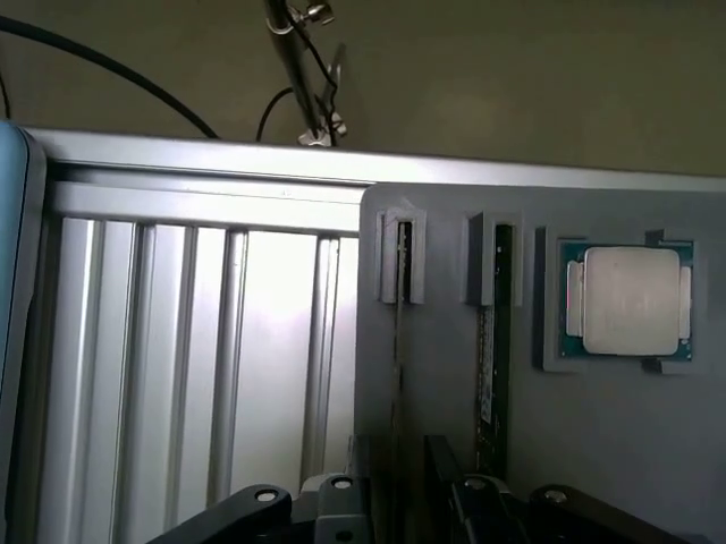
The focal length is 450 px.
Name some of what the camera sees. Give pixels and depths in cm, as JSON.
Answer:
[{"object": "grey moulded holder tray", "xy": [454, 374], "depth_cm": 18.3}, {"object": "thin dark-green ram stick", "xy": [401, 339], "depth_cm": 18.2}, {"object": "square silver-lidded CPU chip", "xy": [630, 300], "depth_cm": 17.2}]

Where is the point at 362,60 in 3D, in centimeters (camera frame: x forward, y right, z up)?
(103.7, 0.1, 50.6)

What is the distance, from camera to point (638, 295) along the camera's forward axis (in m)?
0.173

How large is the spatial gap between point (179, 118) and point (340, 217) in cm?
98.0

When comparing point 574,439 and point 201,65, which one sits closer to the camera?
point 574,439

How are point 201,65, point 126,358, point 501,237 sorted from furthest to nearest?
point 201,65 → point 126,358 → point 501,237

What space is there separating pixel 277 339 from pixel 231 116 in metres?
0.951

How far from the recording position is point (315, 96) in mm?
552

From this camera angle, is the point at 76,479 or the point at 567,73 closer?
the point at 76,479

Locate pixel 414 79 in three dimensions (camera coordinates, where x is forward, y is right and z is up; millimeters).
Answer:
(1038, 123, 461)

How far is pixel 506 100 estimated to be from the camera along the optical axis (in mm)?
1042

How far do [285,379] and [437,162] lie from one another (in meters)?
0.113

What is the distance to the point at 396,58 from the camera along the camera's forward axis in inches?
40.94

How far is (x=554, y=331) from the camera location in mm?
176

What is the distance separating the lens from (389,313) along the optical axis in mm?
184

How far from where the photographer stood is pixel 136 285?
0.190 metres

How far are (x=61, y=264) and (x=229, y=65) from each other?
982mm

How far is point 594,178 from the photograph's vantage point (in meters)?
0.190
